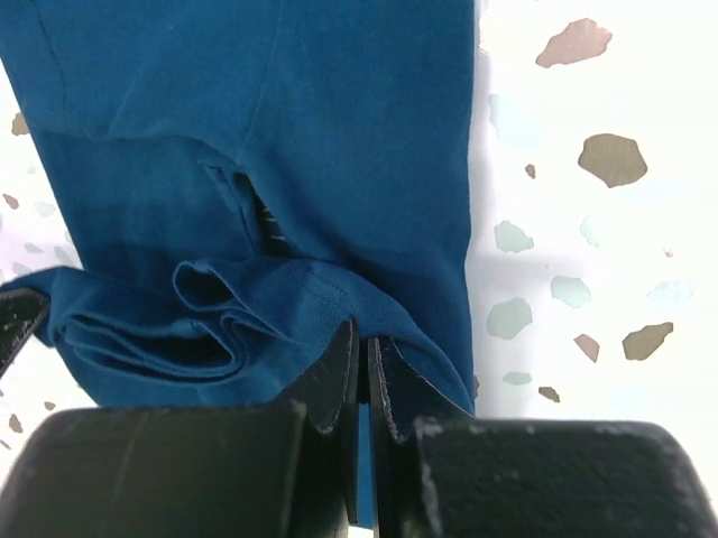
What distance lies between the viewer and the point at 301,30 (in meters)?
0.15

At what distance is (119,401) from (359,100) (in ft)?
0.58

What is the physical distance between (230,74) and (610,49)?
12.7 cm

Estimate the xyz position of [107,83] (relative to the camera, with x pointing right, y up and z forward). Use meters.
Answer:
(-0.111, 0.082, 0.186)

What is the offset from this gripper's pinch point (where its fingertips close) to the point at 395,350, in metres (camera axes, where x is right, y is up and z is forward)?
(0.008, -0.001, -0.037)

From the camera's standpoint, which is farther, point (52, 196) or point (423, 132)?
point (52, 196)

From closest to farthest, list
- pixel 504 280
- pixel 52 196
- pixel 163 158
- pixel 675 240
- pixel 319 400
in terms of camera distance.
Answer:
pixel 319 400
pixel 675 240
pixel 504 280
pixel 163 158
pixel 52 196

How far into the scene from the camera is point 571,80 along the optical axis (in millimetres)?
137

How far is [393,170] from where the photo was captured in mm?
156

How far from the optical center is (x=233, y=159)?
6.70 inches

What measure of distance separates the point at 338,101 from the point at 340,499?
0.13 metres

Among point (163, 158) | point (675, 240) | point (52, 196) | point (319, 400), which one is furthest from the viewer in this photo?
point (52, 196)

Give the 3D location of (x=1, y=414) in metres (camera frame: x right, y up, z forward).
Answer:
(-0.311, -0.117, 0.370)

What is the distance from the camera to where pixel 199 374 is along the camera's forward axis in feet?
0.59

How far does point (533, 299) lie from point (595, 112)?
0.07 meters

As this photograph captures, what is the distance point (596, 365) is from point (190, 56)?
0.20 meters

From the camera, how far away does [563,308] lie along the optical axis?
0.17 meters

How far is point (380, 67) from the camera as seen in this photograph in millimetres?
145

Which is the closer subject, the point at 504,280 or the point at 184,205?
the point at 504,280

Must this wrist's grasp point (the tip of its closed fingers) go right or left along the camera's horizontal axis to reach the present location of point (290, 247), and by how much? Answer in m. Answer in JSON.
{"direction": "left", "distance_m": 0.031}

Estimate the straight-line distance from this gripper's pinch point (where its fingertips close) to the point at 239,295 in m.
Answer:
0.05

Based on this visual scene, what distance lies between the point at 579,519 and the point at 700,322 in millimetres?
164

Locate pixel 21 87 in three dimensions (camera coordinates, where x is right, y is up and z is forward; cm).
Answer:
(-16.2, 8.8, 20.4)

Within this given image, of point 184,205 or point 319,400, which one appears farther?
point 184,205

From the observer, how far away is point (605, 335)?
0.553ft

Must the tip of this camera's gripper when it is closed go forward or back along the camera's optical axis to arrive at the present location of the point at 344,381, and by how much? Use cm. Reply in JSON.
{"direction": "back", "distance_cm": 5.9}

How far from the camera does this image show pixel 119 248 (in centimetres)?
22.3
